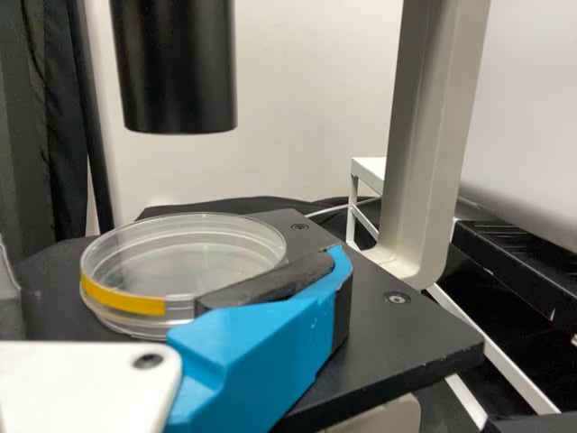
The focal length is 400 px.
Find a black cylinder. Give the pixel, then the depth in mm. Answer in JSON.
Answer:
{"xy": [177, 67], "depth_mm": 135}

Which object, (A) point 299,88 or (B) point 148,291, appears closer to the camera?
(B) point 148,291

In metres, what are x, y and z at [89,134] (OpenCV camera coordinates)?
(-0.479, -0.192, 0.998)

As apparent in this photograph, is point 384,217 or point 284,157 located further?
point 284,157

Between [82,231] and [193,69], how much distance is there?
105.7 centimetres

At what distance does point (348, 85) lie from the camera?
1077 mm

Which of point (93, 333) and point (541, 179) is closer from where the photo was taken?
point (93, 333)

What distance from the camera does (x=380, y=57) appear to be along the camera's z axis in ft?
3.496

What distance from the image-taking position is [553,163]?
0.870ft

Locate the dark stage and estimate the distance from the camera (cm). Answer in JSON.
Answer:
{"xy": [396, 338], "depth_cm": 16.6}

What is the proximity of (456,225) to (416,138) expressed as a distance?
19.1 centimetres

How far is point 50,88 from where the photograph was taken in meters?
0.937

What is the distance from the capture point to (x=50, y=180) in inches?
39.28

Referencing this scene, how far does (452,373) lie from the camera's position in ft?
0.530

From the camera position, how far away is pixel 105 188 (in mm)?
1055

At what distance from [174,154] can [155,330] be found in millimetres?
981

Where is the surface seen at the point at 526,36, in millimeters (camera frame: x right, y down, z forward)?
(165, -121, 278)

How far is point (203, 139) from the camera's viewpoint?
3.524 ft

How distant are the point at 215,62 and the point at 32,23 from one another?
3.151 ft
